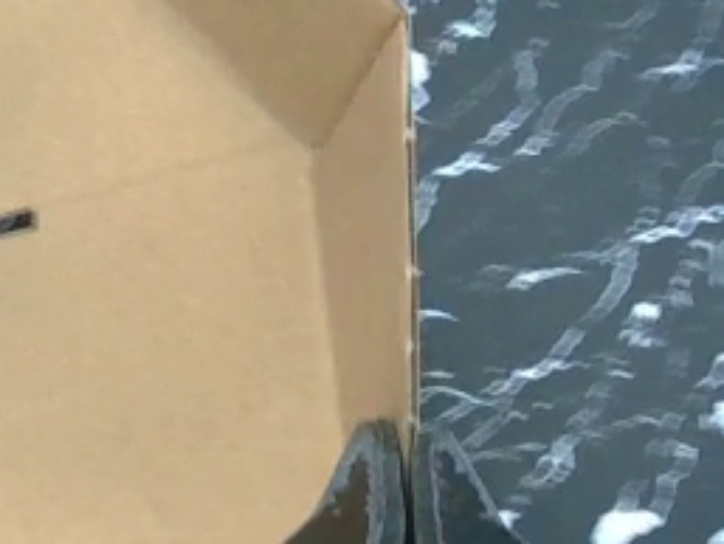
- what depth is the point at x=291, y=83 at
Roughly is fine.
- About 19 centimeters
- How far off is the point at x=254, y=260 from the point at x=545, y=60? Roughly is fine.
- About 26 centimeters
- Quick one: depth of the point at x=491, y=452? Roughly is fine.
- About 39 centimeters
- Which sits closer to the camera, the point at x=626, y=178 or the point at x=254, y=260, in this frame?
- The point at x=254, y=260
